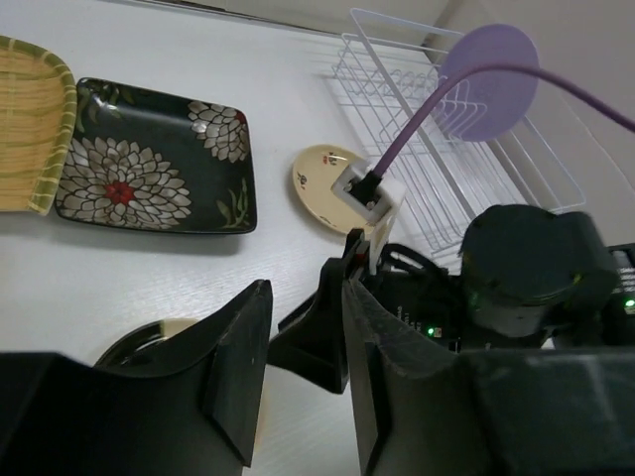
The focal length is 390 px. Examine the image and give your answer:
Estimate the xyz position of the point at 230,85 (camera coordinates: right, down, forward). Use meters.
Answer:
(-0.128, -0.227, 0.555)

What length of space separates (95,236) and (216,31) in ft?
1.317

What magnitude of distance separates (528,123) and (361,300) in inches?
33.32

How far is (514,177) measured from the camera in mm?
808

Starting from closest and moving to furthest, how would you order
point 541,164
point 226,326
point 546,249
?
1. point 226,326
2. point 546,249
3. point 541,164

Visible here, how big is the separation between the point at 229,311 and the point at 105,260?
0.312 meters

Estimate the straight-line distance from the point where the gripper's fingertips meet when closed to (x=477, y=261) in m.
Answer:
0.094

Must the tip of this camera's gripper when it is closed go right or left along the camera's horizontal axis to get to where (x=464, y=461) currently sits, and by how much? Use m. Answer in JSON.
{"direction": "right", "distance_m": 0.020}

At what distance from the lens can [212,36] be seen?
58.9 centimetres

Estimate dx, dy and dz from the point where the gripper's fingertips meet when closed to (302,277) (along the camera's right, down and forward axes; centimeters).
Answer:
(-1.5, 2.3, 30.3)

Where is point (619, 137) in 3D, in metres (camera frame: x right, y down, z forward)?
(0.535, -0.189, 0.685)

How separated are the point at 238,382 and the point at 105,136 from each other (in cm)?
40.8

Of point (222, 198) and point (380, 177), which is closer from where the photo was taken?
point (380, 177)

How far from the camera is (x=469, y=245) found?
7.74 inches

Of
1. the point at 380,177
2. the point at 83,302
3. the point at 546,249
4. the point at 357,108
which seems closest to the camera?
the point at 546,249

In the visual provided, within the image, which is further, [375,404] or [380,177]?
[380,177]

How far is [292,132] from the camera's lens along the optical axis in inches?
22.26

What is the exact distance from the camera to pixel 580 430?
3.0 cm

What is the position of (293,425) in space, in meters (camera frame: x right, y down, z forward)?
(-0.026, 0.173, 0.367)

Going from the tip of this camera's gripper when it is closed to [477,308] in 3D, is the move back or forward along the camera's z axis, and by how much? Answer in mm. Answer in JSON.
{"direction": "forward", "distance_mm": 63}

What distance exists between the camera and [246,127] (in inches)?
19.16

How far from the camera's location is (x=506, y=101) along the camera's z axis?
26.61 inches

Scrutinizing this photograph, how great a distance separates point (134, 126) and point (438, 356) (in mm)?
458

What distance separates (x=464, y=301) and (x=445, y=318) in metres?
0.024

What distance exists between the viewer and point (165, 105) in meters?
0.458

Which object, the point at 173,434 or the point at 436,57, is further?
the point at 436,57

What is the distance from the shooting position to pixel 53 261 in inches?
13.47
